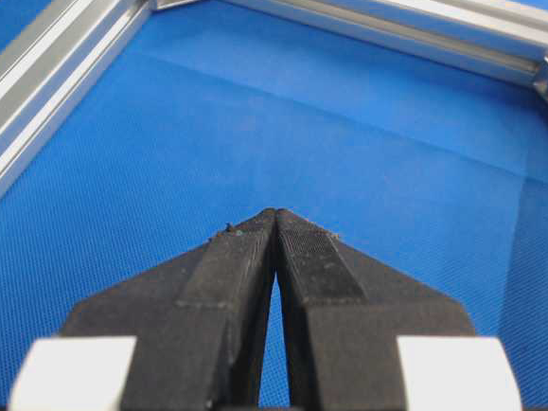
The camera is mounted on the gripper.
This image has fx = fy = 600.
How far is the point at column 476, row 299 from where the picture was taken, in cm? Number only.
24.0
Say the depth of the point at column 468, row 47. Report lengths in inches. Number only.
12.2
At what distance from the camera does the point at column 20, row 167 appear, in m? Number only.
0.263
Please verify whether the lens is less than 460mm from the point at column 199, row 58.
Yes.
